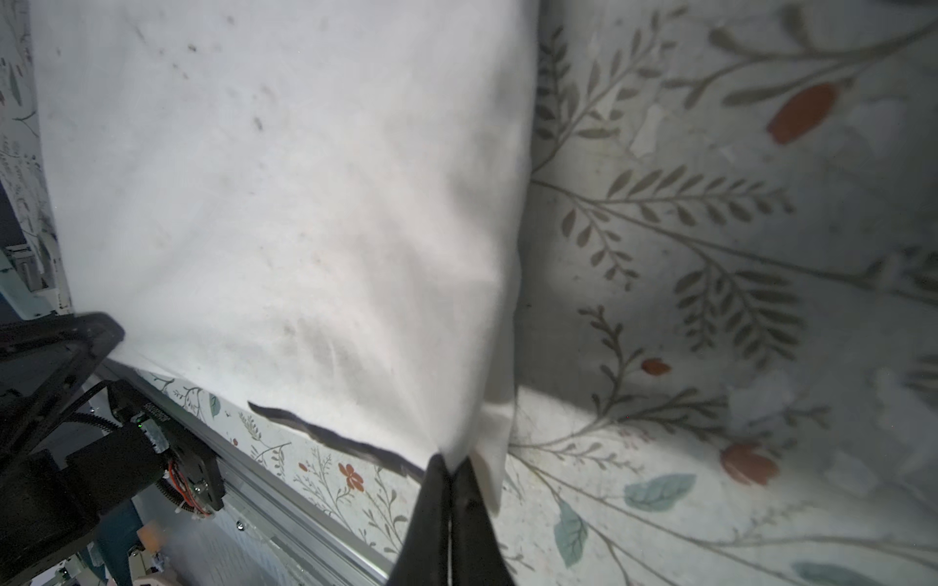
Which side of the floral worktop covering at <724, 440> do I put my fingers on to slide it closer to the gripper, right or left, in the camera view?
right

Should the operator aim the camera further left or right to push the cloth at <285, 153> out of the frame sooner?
right

